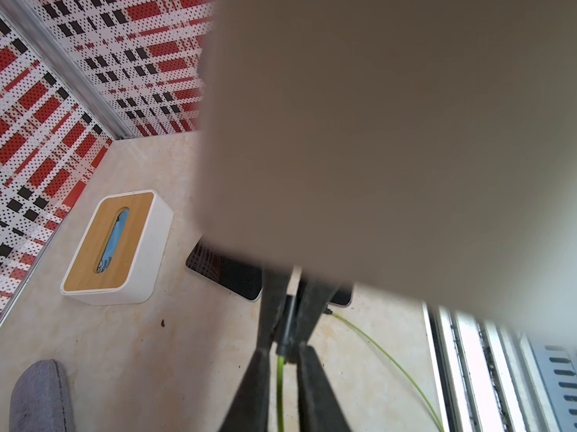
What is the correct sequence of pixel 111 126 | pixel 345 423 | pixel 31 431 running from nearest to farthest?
pixel 345 423 < pixel 31 431 < pixel 111 126

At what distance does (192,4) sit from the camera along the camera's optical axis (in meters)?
0.482

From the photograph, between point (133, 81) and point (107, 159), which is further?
point (107, 159)

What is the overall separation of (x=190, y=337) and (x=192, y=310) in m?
0.037

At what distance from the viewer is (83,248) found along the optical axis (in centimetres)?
43.3

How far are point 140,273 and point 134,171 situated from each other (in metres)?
0.303

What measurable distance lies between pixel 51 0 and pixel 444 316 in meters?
0.855

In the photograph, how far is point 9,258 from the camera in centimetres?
52.1

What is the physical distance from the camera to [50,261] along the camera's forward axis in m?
0.518

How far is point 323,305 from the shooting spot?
0.095 metres

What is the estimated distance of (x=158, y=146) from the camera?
64.5 cm

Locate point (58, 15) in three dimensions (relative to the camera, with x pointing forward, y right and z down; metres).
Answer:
(0.513, -0.471, -0.385)

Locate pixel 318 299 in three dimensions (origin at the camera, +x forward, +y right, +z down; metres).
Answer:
(0.094, 0.011, 0.028)

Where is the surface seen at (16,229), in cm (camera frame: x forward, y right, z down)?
(52.9, -56.8, 2.6)

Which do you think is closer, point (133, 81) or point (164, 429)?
point (164, 429)

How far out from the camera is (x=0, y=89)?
492mm

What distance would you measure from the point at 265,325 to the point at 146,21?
2.104 feet

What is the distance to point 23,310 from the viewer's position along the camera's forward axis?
1.539 ft

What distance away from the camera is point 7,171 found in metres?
0.510

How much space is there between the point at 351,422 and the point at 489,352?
0.177m

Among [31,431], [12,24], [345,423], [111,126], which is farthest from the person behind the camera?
[111,126]

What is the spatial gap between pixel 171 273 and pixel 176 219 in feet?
0.353

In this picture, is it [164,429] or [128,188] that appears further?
[128,188]
